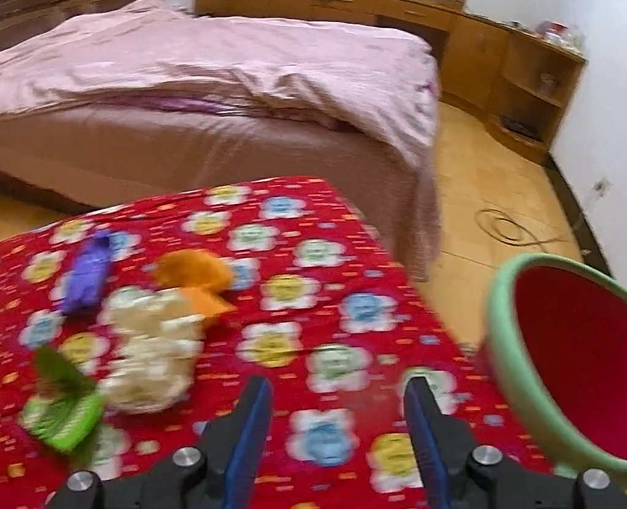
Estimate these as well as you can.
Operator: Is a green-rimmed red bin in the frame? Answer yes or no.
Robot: Yes.
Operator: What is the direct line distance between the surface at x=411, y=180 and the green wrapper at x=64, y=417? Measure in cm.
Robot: 74.3 centimetres.
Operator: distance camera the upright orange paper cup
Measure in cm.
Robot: I can't tell, because I don't see any upright orange paper cup.
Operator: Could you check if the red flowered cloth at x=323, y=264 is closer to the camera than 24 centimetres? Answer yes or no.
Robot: No.
